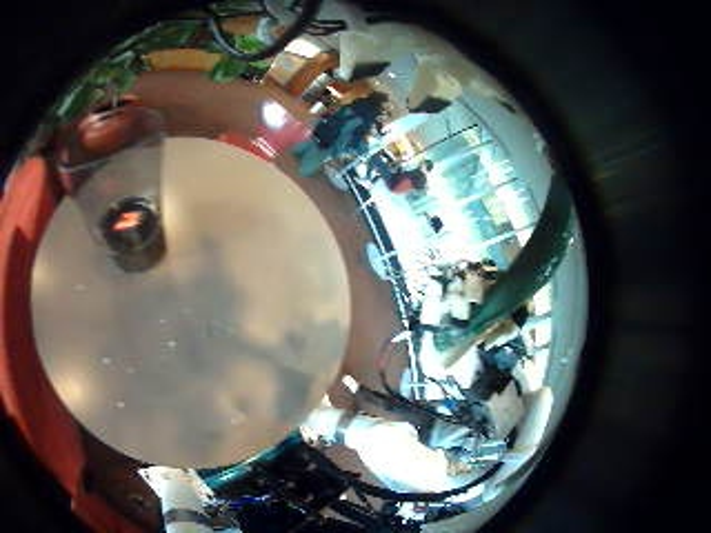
Of the spot at pixel (181, 403) and the spot at pixel (249, 403), the one in front from the camera's view is the spot at pixel (181, 403).
By my estimate, the spot at pixel (372, 411) is 153.9 cm from the camera.
The distance from the camera to the spot at pixel (241, 294) is 35.8 cm.
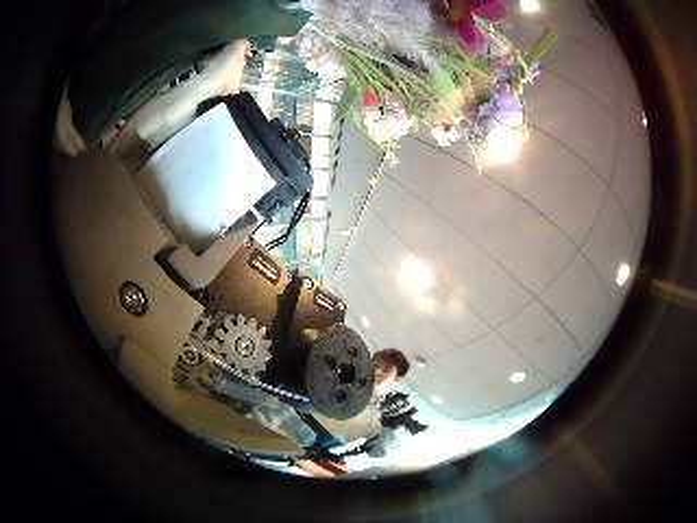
Of the spot at pixel (471, 242) and the spot at pixel (449, 223), the one in front from the camera's view is the spot at pixel (471, 242).
By my estimate, the spot at pixel (491, 205) is 106.4 cm from the camera.
The distance from the camera to the spot at pixel (414, 205) is 169.0 cm.
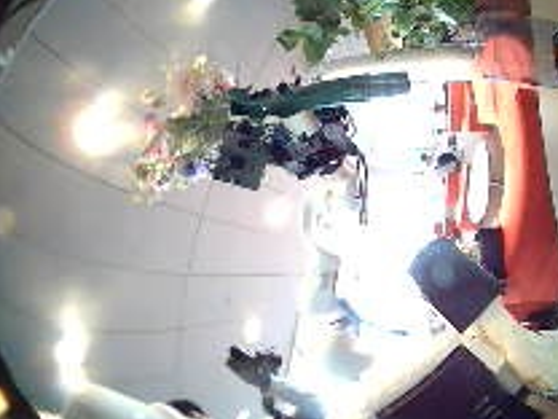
Of the spot at pixel (350, 151) and the spot at pixel (202, 299), the one in front from the camera's view is the spot at pixel (350, 151).
By my estimate, the spot at pixel (170, 329) is 161.5 cm from the camera.
The distance from the camera to the spot at pixel (511, 256) is 53.6 cm.
